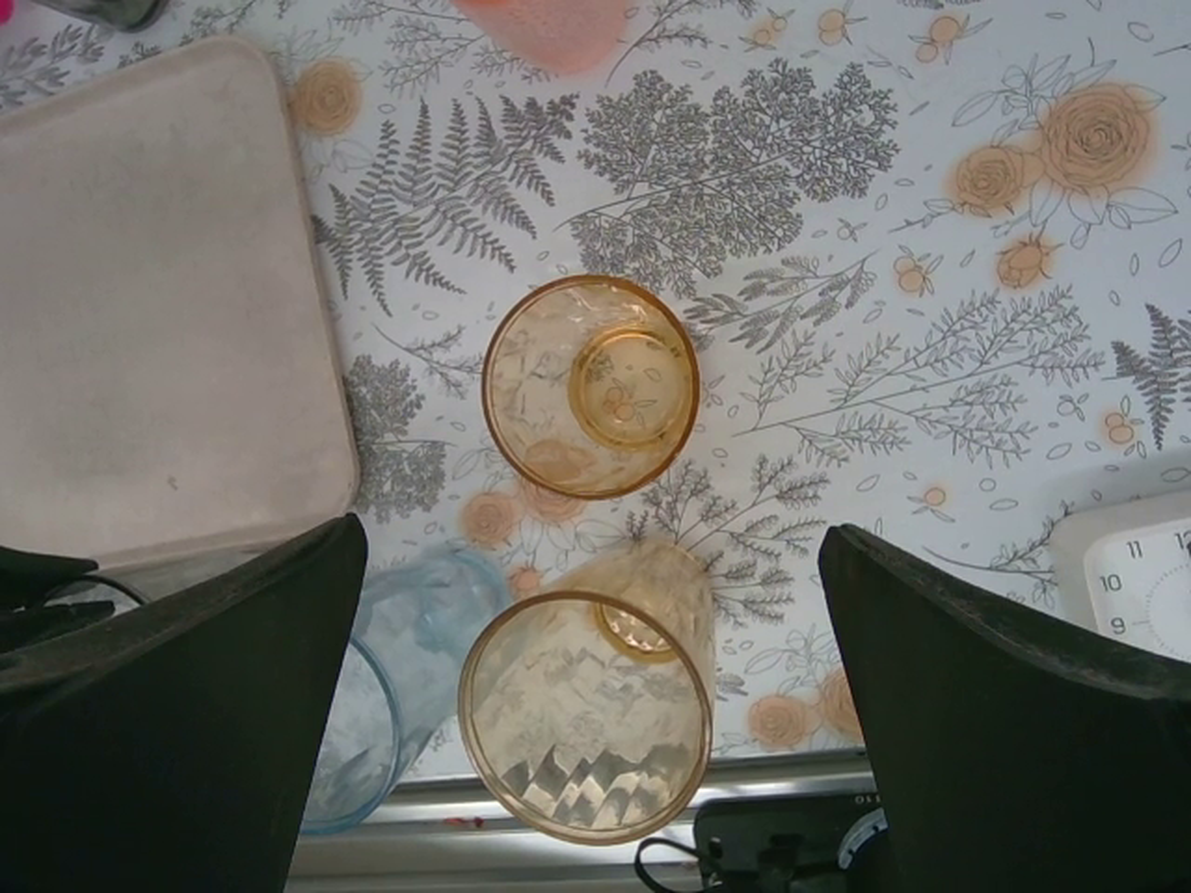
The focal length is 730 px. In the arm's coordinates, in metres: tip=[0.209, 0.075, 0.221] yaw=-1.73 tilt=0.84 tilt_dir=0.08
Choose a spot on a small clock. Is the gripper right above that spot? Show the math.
Small clock: at (1123, 557)
Spot straight below the gripper: (712, 458)
Error right in the picture: about 0.167 m
Error up in the picture: about -0.034 m
Picture right, in the arm's axes = (cos(yaw), sin(yaw)) = (cos(-1.73), sin(-1.73)) = (-0.159, -0.987)
Picture up, in the arm's axes = (-sin(yaw), cos(yaw)) = (0.987, -0.159)
Move = error right * picture right + error up * picture up = 0.167 * (-0.159, -0.987) + (-0.034) * (0.987, -0.159) = (-0.060, -0.159) m
Target = tip + move = (0.209, 0.075) + (-0.060, -0.159) = (0.149, -0.084) m
Distance to move = sqrt((-0.060)^2 + (-0.159)^2) = 0.170 m
Lined up (within 0.02 m)? 0.170 >= 0.02, so no
